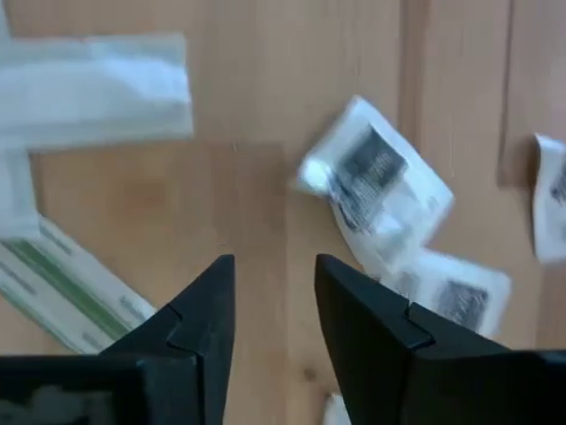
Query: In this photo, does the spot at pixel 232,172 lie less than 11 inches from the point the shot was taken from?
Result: yes
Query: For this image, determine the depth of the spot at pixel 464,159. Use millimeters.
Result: 159 millimeters
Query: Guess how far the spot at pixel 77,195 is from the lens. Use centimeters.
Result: 13.0 centimeters
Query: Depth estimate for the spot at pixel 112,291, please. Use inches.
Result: 5.4 inches
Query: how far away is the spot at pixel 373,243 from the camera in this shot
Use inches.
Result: 6.0 inches
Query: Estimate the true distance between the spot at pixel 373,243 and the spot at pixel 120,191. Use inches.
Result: 3.8 inches
